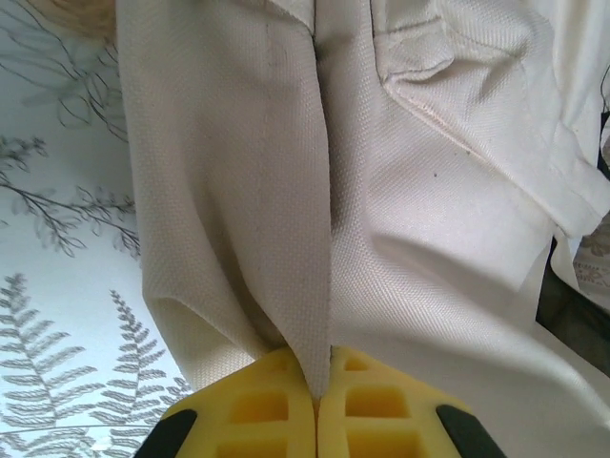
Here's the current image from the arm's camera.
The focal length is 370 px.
camera range to the surface at (x=91, y=19) (mm) = 107
the surface at (x=91, y=19) to the surface at (x=14, y=55) dist (mm) = 23
more distant of the surface at (x=132, y=342) / the surface at (x=280, y=247) = surface at (x=132, y=342)
range offset the surface at (x=92, y=106) behind the surface at (x=339, y=402) (mm) = 46
camera-nearest of the surface at (x=14, y=55) and the surface at (x=103, y=407) = surface at (x=14, y=55)
